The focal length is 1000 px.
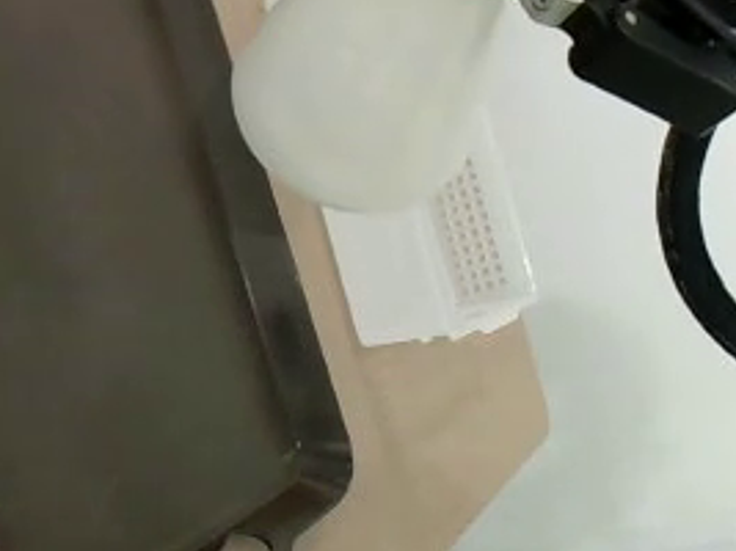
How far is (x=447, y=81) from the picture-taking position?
347 millimetres

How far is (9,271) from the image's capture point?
0.44m

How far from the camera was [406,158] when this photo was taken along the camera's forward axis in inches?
14.66

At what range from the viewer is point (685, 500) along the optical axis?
178.5cm

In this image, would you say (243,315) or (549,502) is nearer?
(243,315)

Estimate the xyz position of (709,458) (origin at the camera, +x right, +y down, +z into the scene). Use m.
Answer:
(0.628, 0.328, 1.737)

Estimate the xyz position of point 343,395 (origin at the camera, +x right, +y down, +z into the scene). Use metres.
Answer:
(-0.017, 0.082, 0.678)

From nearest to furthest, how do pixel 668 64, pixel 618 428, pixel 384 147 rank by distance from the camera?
pixel 668 64
pixel 384 147
pixel 618 428

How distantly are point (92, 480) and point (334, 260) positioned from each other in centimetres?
30.3

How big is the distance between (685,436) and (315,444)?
128.5 centimetres

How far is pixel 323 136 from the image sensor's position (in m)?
0.37

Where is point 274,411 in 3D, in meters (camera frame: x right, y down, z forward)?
(-0.057, 0.082, 0.601)

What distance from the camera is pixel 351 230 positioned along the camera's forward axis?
0.72 m

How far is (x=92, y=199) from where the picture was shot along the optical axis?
50.1 centimetres

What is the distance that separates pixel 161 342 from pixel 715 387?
1.38 meters

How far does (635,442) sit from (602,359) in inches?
6.98

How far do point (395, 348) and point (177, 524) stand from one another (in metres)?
0.30

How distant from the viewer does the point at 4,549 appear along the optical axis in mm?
398

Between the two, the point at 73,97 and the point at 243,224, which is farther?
the point at 243,224

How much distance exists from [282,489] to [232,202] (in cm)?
17.7

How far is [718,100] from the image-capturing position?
0.997ft

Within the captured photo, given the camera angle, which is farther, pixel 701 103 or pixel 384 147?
pixel 384 147

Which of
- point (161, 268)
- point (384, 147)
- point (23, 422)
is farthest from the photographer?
point (161, 268)
